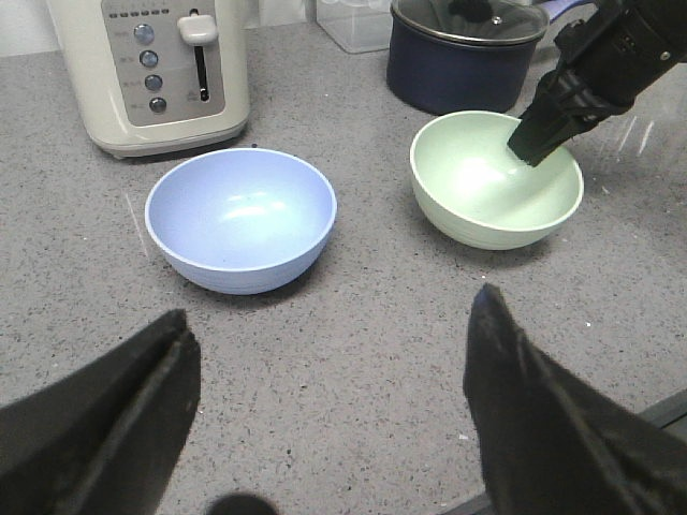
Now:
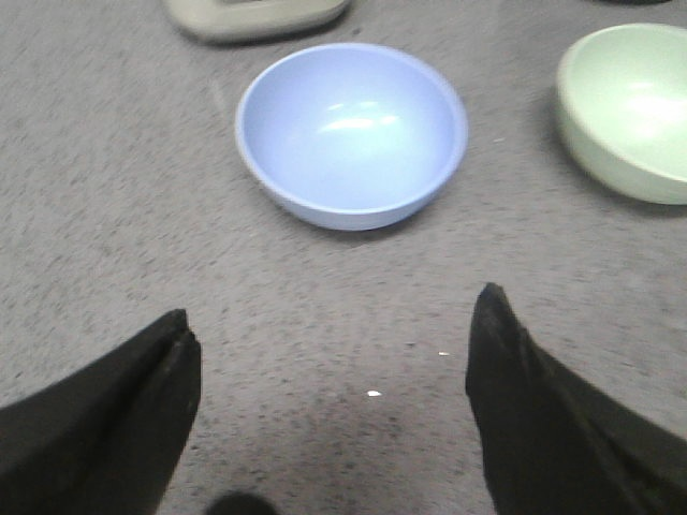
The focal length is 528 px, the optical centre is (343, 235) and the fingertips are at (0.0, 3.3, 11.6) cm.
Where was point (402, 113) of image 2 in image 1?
[288, 199]
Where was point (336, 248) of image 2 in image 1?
[237, 314]
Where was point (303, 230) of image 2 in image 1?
[206, 302]
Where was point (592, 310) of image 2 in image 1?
[453, 341]
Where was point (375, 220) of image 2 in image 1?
[271, 277]
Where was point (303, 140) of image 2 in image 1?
[207, 226]
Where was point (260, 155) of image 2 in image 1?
[166, 237]
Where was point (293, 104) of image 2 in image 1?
[197, 197]
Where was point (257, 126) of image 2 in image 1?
[163, 214]
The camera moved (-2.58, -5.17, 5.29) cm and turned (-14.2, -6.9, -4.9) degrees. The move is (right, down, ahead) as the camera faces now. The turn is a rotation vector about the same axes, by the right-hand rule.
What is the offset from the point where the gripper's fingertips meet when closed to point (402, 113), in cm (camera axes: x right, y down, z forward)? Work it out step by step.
Match in image 1: (288, 199)
Lens distortion: small
Corrected for the turn = (288, 199) rotated by (14.2, 6.9, 4.9) degrees = (360, 61)
Shift in y = 61 - 113 = -52 px
Pixels from centre = 61 - 235 = -174 px
Depth = (focal length * move down - pixels from centre * move ahead) / shift = (528 * (-5.17) - (-174) * 5.29) / (-52) = (-2729.76 - (-920.46)) / (-52) = -1809.3 / (-52) = 34.8 cm
Right of the camera = (x - centre x) * depth / focal length = (402 - 343) * 34.8 / 528 = 3.9 cm
Down from the camera = (y - centre y) * depth / focal length = (113 - 235) * 34.8 / 528 = -8.0 cm
Offset = (right, down, depth) - fingertips = (3.9, -8.0, 34.8) - (0.0, 3.3, 11.6) = (3.9, -11.3, 23.2) cm
If I closed now, would that point be between the fingertips? no
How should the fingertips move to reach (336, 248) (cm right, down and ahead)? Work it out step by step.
Match in image 1: (237, 314)
Lens distortion: small
Corrected for the turn = (237, 314) rotated by (14.2, 6.9, 4.9) degrees = (302, 176)
Shift in y = 176 - 248 = -72 px
Pixels from centre = 176 - 235 = -59 px
Depth = (focal length * move down - pixels from centre * move ahead) / shift = (528 * (-5.17) - (-59) * 5.29) / (-72) = (-2729.76 - (-312.11)) / (-72) = -2417.65 / (-72) = 33.6 cm
Right of the camera = (x - centre x) * depth / focal length = (336 - 343) * 33.6 / 528 = -0.4 cm
Down from the camera = (y - centre y) * depth / focal length = (248 - 235) * 33.6 / 528 = 0.8 cm
Offset = (right, down, depth) - fingertips = (-0.4, 0.8, 33.6) - (0.0, 3.3, 11.6) = (-0.4, -2.5, 22.0) cm
If I closed now, would that point be between the fingertips? no
